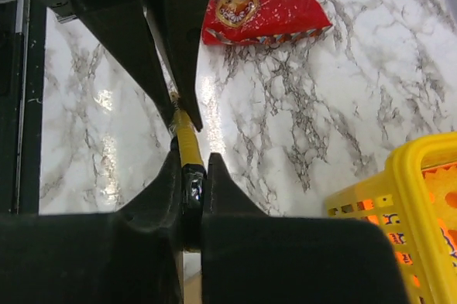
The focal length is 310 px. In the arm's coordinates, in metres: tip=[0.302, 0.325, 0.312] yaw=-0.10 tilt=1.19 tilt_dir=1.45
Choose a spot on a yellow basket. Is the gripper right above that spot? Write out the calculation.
Yellow basket: pixel (413, 214)
Going straight down, the gripper lands at: (198, 160)
Gap right in the image ≈ 0.147 m
Gap up in the image ≈ -0.026 m
Image right, in the arm's axes = (cos(yaw), sin(yaw)) = (cos(-0.10), sin(-0.10)) = (0.995, -0.100)
Image up, in the arm's axes = (-sin(yaw), cos(yaw)) = (0.100, 0.995)
Move = gap right · image right + gap up · image up = 0.147 · (0.995, -0.100) + (-0.026) · (0.100, 0.995) = (0.144, -0.041) m
Target = tip + move = (0.302, 0.325) + (0.144, -0.041) = (0.446, 0.284) m
Length of the move = √(0.144² + (-0.041)²) = 0.150 m
Lined up (within 0.02 m)? 0.150 ≥ 0.02, so no
